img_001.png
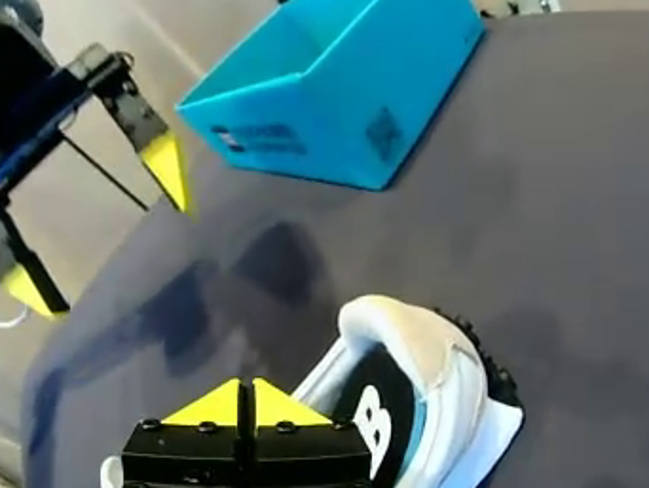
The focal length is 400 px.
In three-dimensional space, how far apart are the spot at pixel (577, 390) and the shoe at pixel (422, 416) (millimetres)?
114 mm
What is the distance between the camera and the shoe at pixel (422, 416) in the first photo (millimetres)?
147 mm
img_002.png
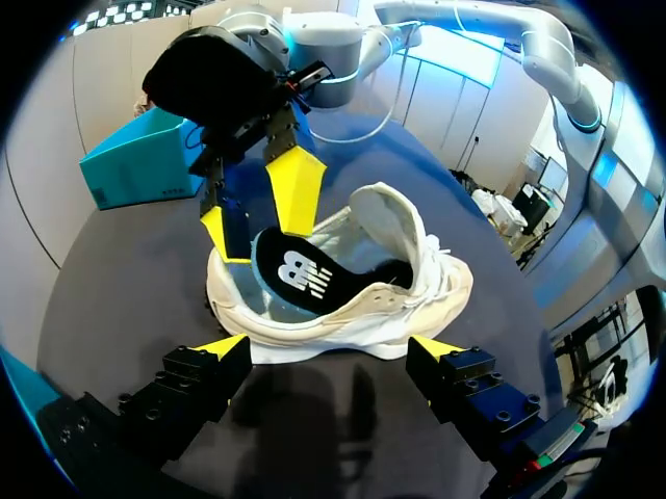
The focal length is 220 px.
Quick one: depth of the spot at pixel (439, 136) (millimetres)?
1848 mm
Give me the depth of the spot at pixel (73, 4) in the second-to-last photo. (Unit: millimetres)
1184 mm
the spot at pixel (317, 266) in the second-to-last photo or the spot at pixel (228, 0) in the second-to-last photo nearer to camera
the spot at pixel (317, 266) in the second-to-last photo
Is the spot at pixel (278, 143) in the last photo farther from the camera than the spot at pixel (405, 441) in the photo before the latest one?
no
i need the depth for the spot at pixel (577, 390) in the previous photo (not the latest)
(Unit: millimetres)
184 mm
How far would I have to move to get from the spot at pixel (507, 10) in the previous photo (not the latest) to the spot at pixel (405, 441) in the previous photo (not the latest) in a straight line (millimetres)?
2516 mm
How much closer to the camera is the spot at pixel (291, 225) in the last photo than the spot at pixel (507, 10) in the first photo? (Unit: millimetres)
1799 mm
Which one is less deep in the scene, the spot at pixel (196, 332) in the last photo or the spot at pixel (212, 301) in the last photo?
the spot at pixel (212, 301) in the last photo
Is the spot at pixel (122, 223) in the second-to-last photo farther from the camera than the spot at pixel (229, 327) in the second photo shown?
yes
